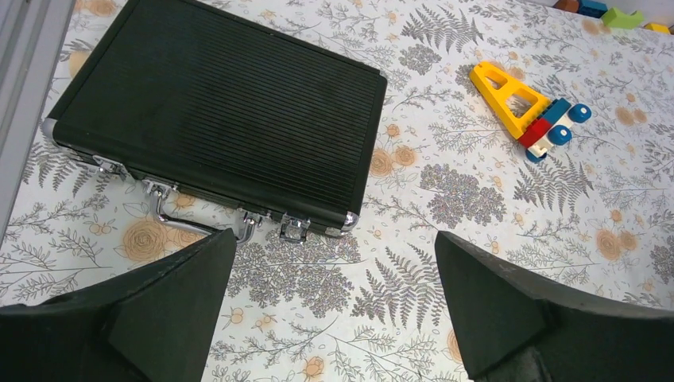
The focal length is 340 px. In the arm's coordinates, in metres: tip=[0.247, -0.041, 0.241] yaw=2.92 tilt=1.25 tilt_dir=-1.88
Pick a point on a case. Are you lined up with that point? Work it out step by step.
Case: at (214, 104)
Where the gripper would land, going straight down: (280, 288)
Error right in the image ≈ -0.083 m
Error up in the image ≈ 0.169 m
Image right, in the arm's axes = (cos(yaw), sin(yaw)) = (cos(2.92), sin(2.92)) = (-0.976, 0.220)
Image up, in the arm's axes = (-sin(yaw), cos(yaw)) = (-0.220, -0.976)
Move = error right * image right + error up * image up = -0.083 * (-0.976, 0.220) + 0.169 * (-0.220, -0.976) = (0.044, -0.183) m
Target = tip + move = (0.247, -0.041) + (0.044, -0.183) = (0.291, -0.224) m
Distance to move = sqrt(0.044^2 + (-0.183)^2) = 0.188 m
Lined up (within 0.02 m)? 0.188 >= 0.02, so no
